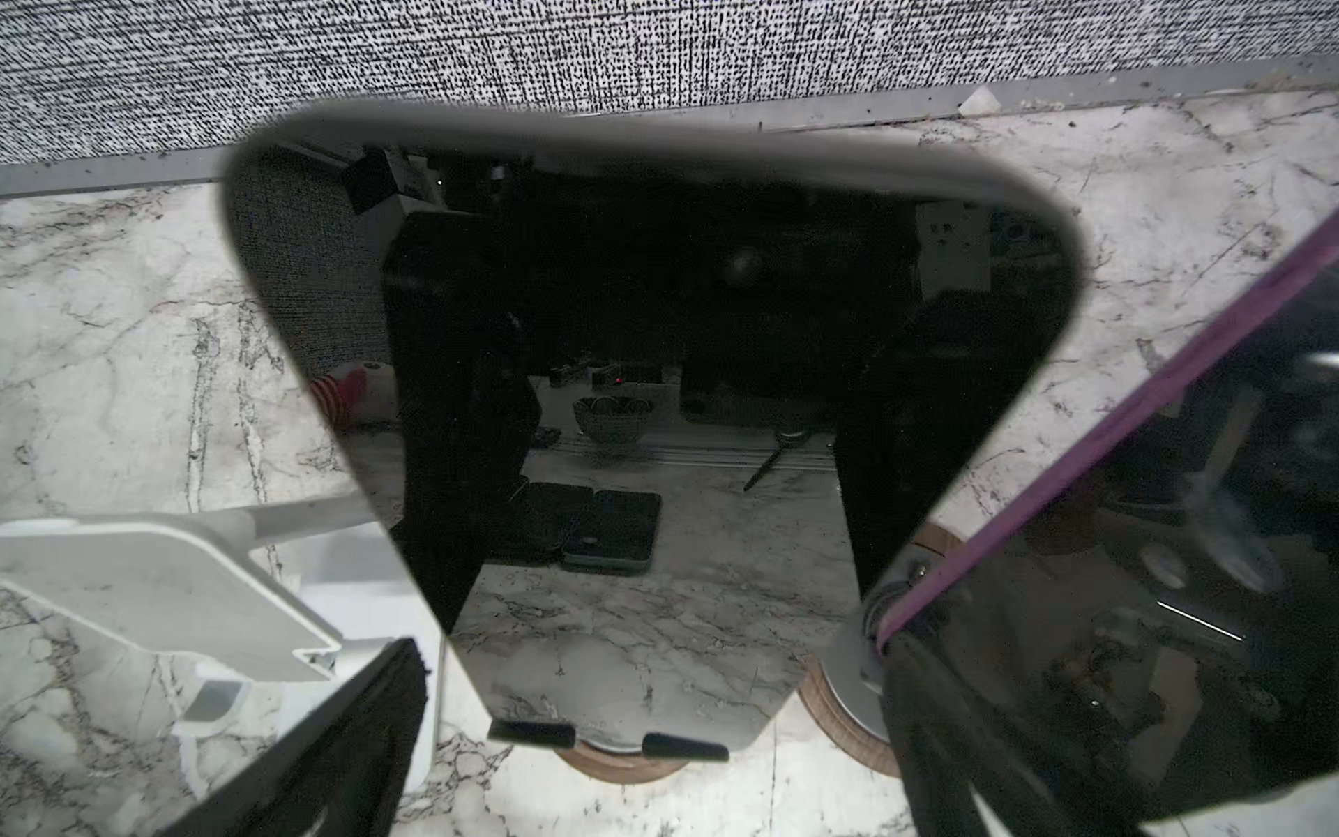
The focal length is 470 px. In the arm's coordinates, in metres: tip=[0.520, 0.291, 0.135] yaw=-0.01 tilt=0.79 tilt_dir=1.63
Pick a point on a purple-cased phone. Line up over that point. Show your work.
Purple-cased phone: pixel (1160, 581)
Where the gripper would land: (663, 614)
Gap right in the image ≈ 0.100 m
Gap up in the image ≈ 0.015 m
Image right, in the arm's axes = (cos(yaw), sin(yaw)) = (cos(-0.01), sin(-0.01)) = (1.000, -0.010)
Image up, in the arm's axes = (-sin(yaw), cos(yaw)) = (0.010, 1.000)
Move = gap right × image right + gap up × image up = 0.100 × (1.000, -0.010) + 0.015 × (0.010, 1.000) = (0.100, 0.014) m
Target = tip + move = (0.520, 0.291) + (0.100, 0.014) = (0.620, 0.305) m
Length of the move = √(0.100² + 0.014²) = 0.101 m
Lined up already (within 0.02 m)? 0.101 ≥ 0.02, so no
